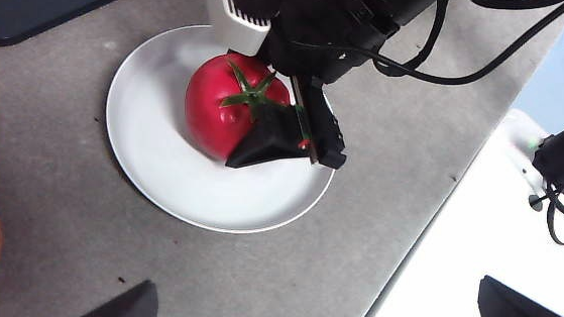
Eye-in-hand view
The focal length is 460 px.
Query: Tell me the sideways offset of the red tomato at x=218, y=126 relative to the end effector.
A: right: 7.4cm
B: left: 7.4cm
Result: B: left: 7.4cm
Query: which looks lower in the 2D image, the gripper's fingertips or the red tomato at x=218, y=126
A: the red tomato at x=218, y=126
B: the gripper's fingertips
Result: B: the gripper's fingertips
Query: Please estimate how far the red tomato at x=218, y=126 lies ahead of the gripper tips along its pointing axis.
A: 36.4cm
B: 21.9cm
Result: B: 21.9cm
